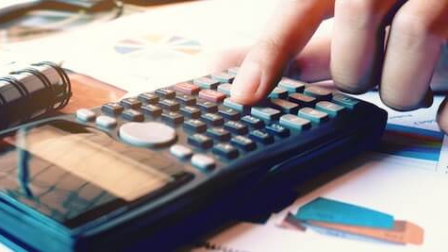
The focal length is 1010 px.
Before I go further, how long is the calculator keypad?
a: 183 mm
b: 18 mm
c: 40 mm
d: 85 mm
d

